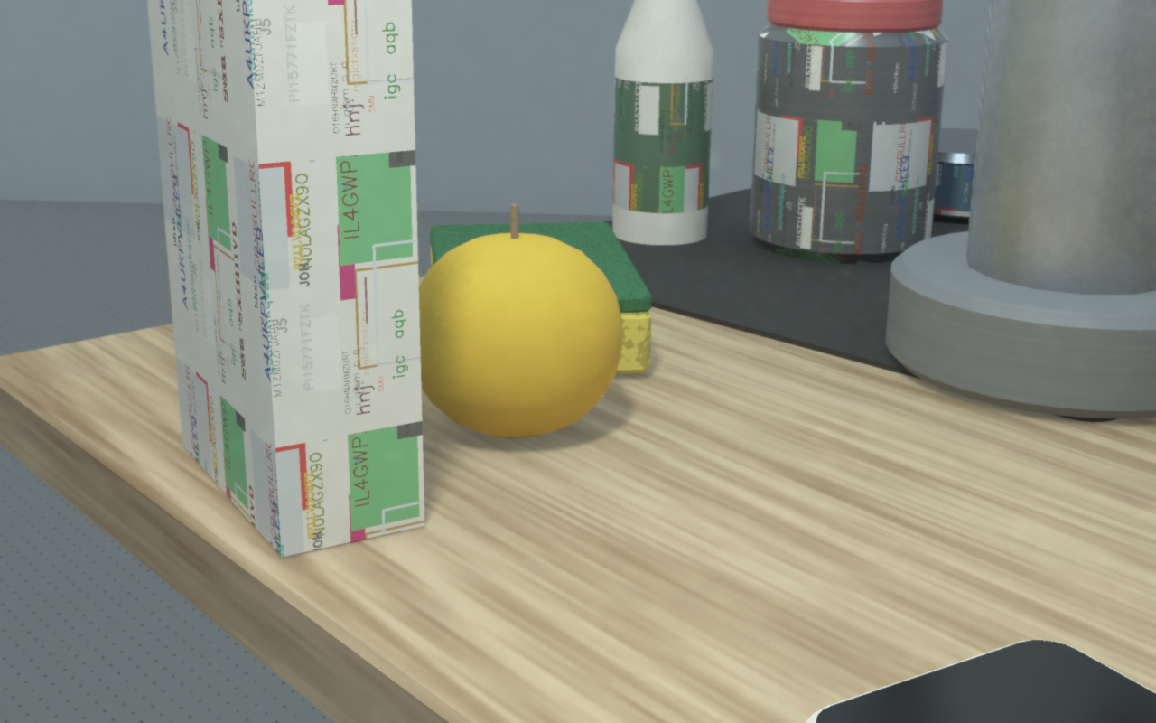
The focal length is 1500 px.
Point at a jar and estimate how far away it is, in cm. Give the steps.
Location: (847, 127)
Edges: (754, 125), (940, 134)
Apparent size = √((940 - 754)² + (134 - 125)²) = 186 px
Real size ≈ 8.1 cm
Depth = focal length · real size / apparent size = 1500 · 8.1 / 186 = 65.3 cm
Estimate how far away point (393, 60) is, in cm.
36.2
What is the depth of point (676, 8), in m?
0.672
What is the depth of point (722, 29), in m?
3.663
